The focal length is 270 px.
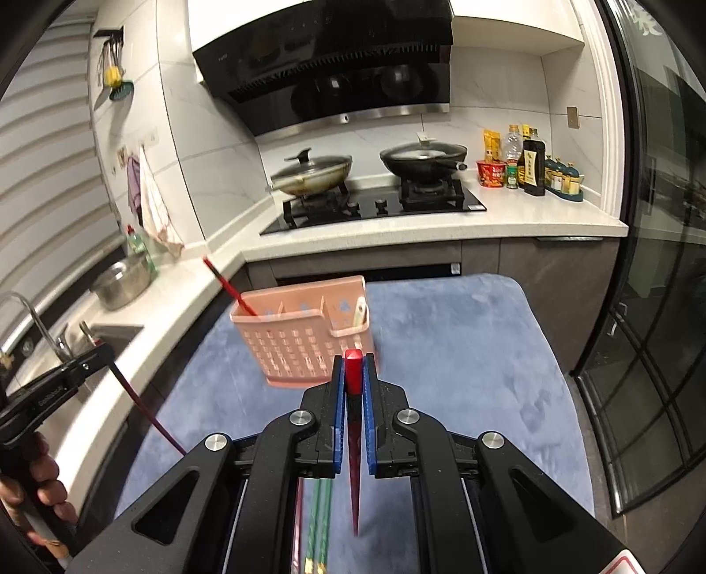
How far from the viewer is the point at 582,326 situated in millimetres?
815

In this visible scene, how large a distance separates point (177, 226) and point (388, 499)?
1.00m

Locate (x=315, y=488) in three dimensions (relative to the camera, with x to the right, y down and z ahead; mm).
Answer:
(-48, 235, 274)

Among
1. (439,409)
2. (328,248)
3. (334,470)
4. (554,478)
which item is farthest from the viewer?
(328,248)

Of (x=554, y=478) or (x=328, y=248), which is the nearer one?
(x=554, y=478)

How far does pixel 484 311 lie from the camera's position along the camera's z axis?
0.47 meters

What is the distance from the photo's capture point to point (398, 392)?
3.68 inches

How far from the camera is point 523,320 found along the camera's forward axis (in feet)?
1.41

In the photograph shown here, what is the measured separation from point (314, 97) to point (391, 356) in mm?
1045

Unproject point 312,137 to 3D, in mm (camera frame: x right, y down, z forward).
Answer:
(-198, -746, 1113)

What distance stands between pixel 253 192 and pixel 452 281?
3.258 ft

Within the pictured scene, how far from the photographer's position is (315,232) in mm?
823

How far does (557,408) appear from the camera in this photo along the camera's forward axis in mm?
281

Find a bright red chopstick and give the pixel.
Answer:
(354, 442)

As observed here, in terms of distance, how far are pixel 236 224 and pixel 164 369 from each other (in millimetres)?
674

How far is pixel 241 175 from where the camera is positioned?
1043mm

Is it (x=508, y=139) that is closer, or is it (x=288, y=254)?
(x=288, y=254)

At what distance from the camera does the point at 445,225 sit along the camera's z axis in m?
0.70
